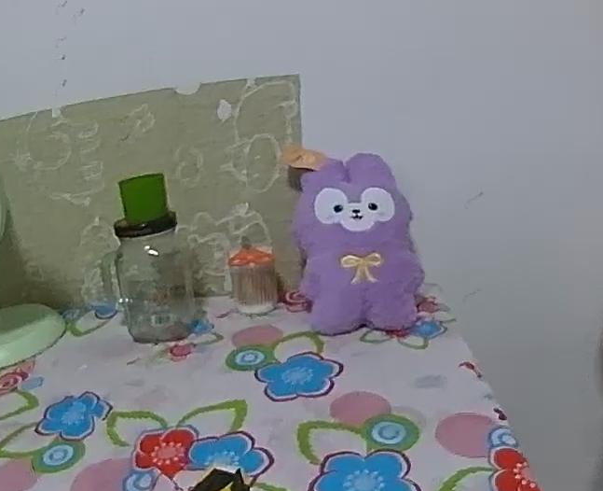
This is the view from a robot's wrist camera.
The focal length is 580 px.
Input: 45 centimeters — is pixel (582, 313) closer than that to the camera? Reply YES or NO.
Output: NO
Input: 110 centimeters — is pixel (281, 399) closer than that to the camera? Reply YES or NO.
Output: YES
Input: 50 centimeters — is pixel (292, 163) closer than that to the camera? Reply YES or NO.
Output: NO
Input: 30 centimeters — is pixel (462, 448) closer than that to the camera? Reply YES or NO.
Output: NO
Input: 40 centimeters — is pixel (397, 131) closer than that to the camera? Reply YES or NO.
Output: NO
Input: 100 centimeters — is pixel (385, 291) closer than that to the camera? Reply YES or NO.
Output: YES
